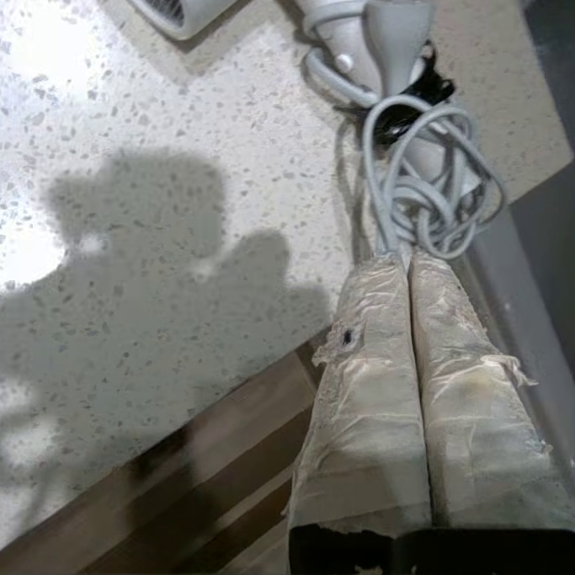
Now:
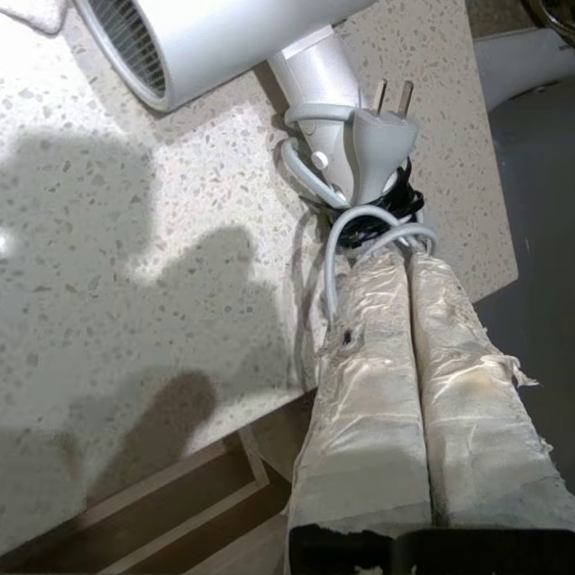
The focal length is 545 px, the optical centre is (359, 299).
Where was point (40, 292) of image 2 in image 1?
[114, 230]
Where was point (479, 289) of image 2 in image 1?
[532, 176]
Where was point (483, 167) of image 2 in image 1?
[517, 49]
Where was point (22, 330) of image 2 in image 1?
[105, 266]
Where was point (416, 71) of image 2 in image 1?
out of view
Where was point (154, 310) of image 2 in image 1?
[216, 235]
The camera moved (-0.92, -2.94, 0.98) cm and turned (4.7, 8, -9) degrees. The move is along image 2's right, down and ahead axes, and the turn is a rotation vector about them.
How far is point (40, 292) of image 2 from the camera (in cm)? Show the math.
Match in image 1: (114, 230)
Lens distortion: small
Without the rotation = (114, 230) rotated by (-4.7, -8, 9) degrees = (31, 225)
Shift in y = 225 - 292 = -67 px
Pixels from centre = 225 - 299 = -74 px
Depth = (focal length * move down - pixels from centre * move ahead) / shift = (545 * (-2.94) - (-74) * 0.98) / (-67) = (-1602.3 - (-72.52)) / (-67) = -1529.78 / (-67) = 22.8 cm
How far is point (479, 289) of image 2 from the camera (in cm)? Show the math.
Match in image 1: (532, 176)
Lens distortion: small
Without the rotation = (532, 176) rotated by (-4.7, -8, 9) degrees = (463, 247)
Shift in y = 247 - 289 = -42 px
Pixels from centre = 247 - 299 = -52 px
Depth = (focal length * move down - pixels from centre * move ahead) / shift = (545 * (-2.94) - (-52) * 0.98) / (-42) = (-1602.3 - (-50.96)) / (-42) = -1551.34 / (-42) = 36.9 cm
